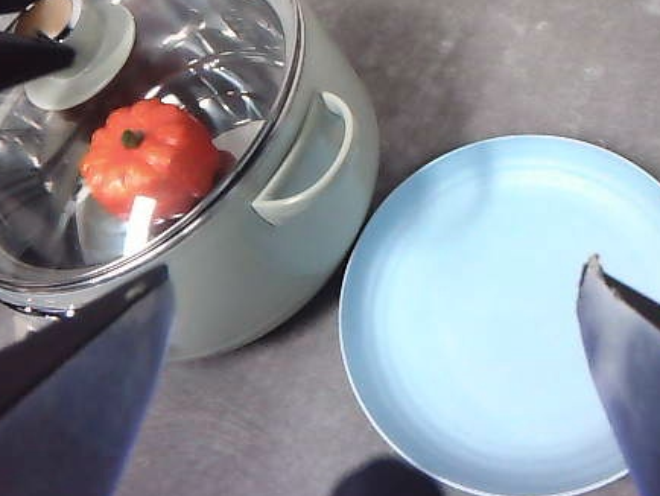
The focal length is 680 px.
Turning the picture 90 degrees anticlockwise into portrait, which half would hold the blue plate at x=464, y=356, the bottom or top? Answer: Top
Would you agree or disagree with calling it a mistake to say the lid at x=215, y=38 is right of the gripper from the camera's view? Answer: Agree
